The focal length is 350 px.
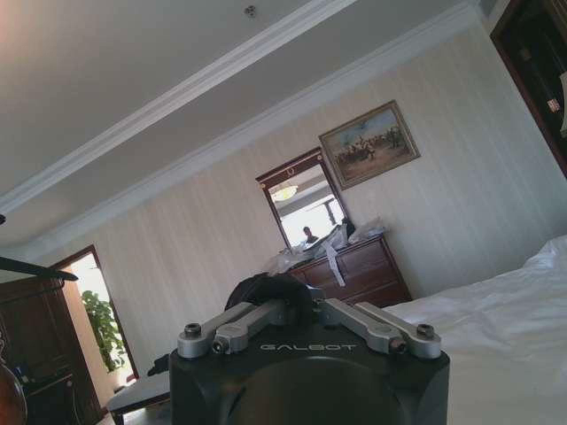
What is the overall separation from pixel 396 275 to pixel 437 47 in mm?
2153

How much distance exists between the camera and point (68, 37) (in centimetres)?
196.9

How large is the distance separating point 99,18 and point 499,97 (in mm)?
3164

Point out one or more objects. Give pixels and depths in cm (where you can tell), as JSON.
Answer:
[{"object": "dresser", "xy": [354, 269], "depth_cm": 295.1}, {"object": "clothes", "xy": [266, 289]}, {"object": "bed", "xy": [496, 337], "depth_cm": 86.7}]

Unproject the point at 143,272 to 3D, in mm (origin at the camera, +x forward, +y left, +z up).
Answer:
(4138, 1609, -676)

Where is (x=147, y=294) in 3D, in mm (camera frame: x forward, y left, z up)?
(4115, 1559, -936)

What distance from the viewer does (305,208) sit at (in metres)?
3.532

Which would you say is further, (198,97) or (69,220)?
(69,220)

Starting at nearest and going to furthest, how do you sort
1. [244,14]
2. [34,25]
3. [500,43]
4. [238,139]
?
1. [34,25]
2. [244,14]
3. [500,43]
4. [238,139]

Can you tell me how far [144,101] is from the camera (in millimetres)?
2843

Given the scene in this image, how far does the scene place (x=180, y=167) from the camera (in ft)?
13.022

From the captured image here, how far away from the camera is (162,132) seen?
318.7 cm

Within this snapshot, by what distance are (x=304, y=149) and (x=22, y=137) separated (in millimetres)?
2416

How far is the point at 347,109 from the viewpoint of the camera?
135.47 inches

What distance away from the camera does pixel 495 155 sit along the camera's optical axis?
305.7cm

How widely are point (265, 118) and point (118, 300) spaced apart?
9.240 ft

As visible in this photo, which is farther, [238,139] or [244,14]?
[238,139]

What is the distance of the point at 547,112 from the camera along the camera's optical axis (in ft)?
9.350
